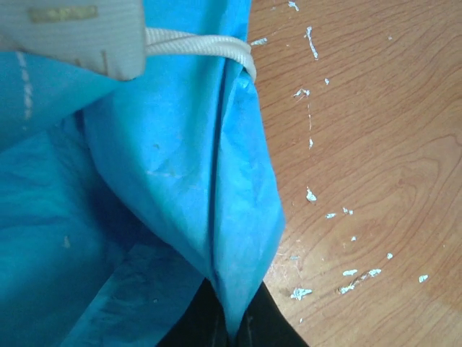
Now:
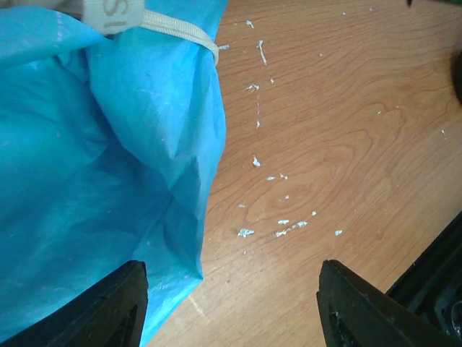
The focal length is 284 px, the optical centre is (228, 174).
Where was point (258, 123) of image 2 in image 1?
[310, 142]
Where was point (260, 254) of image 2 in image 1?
[322, 319]
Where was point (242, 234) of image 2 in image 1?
[296, 296]
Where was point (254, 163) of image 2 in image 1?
[308, 197]
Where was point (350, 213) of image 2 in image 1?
[437, 250]
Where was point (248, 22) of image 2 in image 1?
[291, 4]
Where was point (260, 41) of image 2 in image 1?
[309, 28]
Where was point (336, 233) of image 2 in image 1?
[420, 279]
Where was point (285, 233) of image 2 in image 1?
[353, 287]
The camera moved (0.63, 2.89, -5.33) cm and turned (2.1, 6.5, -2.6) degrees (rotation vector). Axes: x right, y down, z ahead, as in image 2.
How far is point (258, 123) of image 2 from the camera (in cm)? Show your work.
Same point in image 1: (310, 142)
Lens distortion: small
Corrected for the turn = (310, 142) rotated by (-2.1, -6.5, 2.6) degrees = (277, 156)
Disparity in y = 156 - 123 = 33 px
Pixels from centre = 156 - 174 = -18 px
Depth = (focal length * move down - pixels from centre * move ahead) / disparity = (284 * 2.89 - (-18) * (-5.33)) / 33 = (820.76 - 95.94) / 33 = 724.82 / 33 = 22.0 cm
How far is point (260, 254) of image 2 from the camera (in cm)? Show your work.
Same point in image 1: (322, 319)
Lens distortion: small
Corrected for the turn = (322, 319) rotated by (-2.1, -6.5, 2.6) degrees = (282, 331)
Disparity in y = 331 - 254 = 77 px
Pixels from centre = 331 - 174 = 157 px
Depth = (focal length * move down - pixels from centre * move ahead) / disparity = (284 * 2.89 - 157 * (-5.33)) / 77 = (820.76 - (-836.81)) / 77 = 1657.57 / 77 = 21.5 cm
